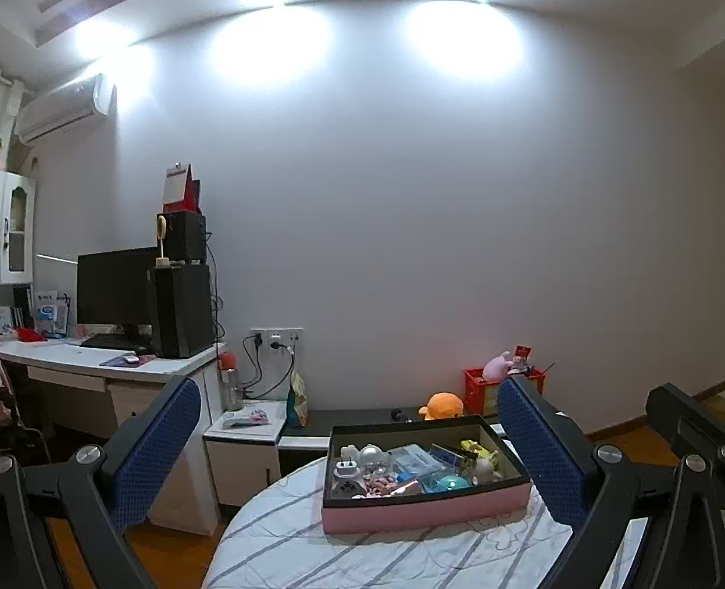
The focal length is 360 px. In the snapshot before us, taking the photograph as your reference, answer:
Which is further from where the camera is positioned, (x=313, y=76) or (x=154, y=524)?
(x=313, y=76)

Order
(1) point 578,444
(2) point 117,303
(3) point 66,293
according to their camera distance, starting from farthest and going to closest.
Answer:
(3) point 66,293 > (2) point 117,303 > (1) point 578,444

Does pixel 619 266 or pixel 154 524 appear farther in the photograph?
pixel 619 266

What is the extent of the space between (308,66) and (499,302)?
57.03 inches

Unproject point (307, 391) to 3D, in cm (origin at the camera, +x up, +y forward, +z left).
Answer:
(-43.6, 156.1, 24.2)

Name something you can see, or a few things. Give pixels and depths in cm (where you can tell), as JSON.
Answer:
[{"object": "white striped cloth", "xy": [384, 584]}, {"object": "white desk", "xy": [63, 353], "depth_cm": 114.7}, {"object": "white plug adapter", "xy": [346, 473], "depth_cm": 45.7}, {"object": "teal ball", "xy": [442, 483], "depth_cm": 44.1}]

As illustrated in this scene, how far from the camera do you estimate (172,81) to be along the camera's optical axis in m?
1.479

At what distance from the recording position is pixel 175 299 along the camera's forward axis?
3.972ft

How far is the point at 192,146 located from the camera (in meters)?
1.498

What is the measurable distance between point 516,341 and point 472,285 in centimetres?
35.1

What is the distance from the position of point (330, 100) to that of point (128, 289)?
4.191 ft

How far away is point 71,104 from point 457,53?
85.78 inches

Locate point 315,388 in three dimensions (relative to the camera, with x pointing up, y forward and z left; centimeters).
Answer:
(-42.1, 156.1, 20.8)

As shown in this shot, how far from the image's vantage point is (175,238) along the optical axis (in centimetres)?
124.9

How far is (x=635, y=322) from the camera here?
1568 mm

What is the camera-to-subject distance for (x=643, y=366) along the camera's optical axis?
62.34 inches

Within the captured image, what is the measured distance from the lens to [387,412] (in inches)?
59.25

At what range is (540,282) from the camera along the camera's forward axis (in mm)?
1550
